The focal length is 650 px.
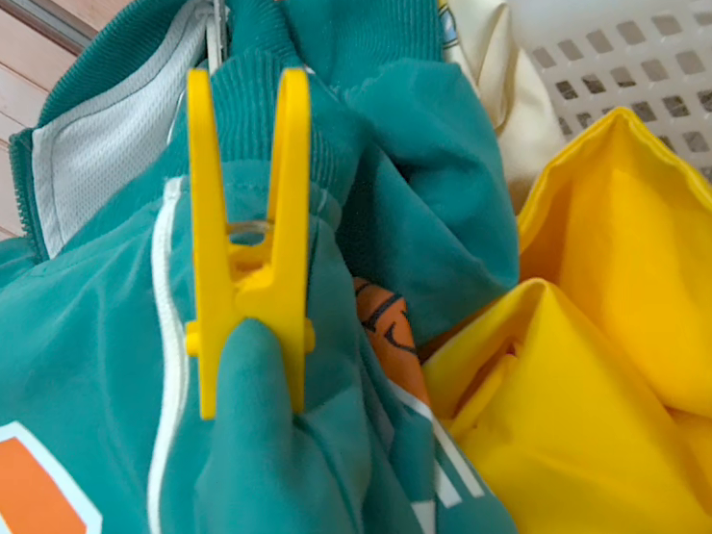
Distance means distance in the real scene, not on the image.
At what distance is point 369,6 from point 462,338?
100 millimetres

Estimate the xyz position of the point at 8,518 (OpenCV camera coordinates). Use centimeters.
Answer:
(-7.0, 4.7, 12.6)

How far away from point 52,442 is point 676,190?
0.15m

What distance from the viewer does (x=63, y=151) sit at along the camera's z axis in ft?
0.57

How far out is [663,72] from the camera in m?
0.20

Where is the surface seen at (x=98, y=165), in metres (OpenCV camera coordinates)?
(-0.072, -0.027, 0.172)

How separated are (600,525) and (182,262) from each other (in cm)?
11.2

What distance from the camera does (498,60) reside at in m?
0.21

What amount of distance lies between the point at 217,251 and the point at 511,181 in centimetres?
14.4

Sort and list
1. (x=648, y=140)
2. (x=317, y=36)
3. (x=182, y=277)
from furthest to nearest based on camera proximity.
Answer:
(x=317, y=36), (x=648, y=140), (x=182, y=277)

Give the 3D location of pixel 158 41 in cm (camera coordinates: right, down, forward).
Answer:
(-5.6, -5.9, 17.4)

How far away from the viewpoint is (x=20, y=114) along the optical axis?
2.019 feet

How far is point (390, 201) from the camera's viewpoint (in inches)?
6.83

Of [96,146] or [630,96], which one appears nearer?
[96,146]

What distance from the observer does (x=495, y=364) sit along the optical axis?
18.6 cm

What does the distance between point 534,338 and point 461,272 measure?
0.078 ft

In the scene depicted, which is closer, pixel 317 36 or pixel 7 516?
pixel 7 516

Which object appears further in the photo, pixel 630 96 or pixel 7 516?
pixel 630 96

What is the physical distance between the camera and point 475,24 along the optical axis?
20.0cm

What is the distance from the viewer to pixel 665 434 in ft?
0.54

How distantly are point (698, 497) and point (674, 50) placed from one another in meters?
0.11

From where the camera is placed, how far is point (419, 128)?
0.18 metres

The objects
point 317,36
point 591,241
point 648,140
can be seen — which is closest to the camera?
point 648,140
